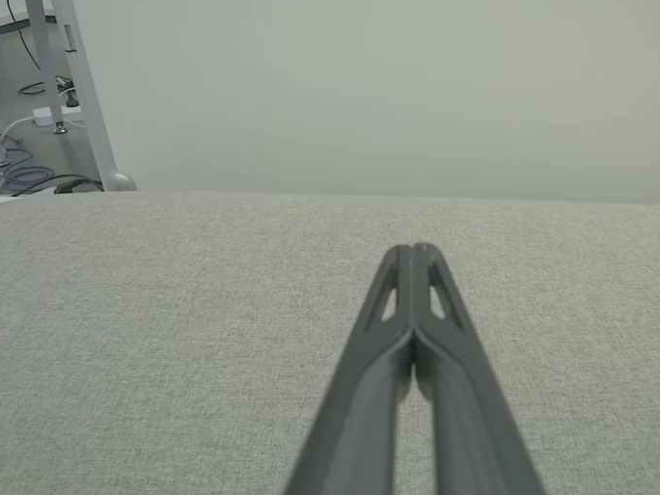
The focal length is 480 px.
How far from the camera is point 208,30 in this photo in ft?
2.02

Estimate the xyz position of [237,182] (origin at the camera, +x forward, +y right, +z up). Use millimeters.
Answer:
(746, -138, 101)

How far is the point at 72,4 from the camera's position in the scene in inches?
24.56

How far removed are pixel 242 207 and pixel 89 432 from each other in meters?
0.23

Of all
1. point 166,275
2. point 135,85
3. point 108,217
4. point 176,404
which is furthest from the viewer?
point 135,85

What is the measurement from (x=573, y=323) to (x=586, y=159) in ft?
1.44

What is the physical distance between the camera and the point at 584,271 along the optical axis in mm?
338

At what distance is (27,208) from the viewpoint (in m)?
0.47

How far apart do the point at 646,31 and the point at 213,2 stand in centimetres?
54.2

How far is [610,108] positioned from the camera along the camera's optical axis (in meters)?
0.59

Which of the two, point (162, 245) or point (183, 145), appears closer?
point (162, 245)

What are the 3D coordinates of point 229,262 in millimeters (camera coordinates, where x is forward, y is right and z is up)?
(361, -73, -11)

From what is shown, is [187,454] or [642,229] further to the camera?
[642,229]

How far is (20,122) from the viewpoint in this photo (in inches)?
63.32

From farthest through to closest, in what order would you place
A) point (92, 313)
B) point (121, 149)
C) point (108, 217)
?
point (121, 149) → point (108, 217) → point (92, 313)

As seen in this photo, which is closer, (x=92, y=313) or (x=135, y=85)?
(x=92, y=313)

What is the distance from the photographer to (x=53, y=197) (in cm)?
50.2

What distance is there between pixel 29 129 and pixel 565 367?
175.6 centimetres

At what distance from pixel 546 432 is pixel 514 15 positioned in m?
0.51

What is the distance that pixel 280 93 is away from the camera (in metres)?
0.65

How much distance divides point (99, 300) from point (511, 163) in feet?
1.80

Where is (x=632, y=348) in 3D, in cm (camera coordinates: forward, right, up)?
(27.2, 18.8, -6.4)

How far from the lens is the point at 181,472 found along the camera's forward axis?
0.762 feet
